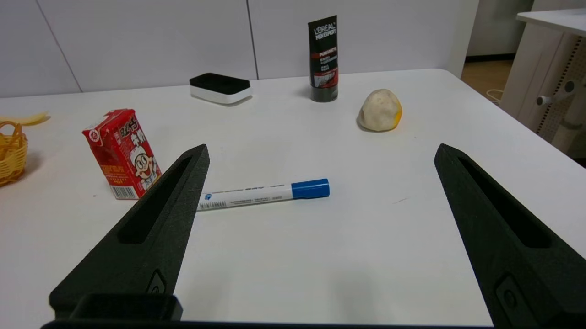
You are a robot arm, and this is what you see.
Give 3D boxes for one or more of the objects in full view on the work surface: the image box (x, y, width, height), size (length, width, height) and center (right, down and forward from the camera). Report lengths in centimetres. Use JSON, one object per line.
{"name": "blue whiteboard marker", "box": [197, 179, 133, 32], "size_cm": [14.2, 1.5, 1.8], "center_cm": [-3.1, 3.7, 33.0]}

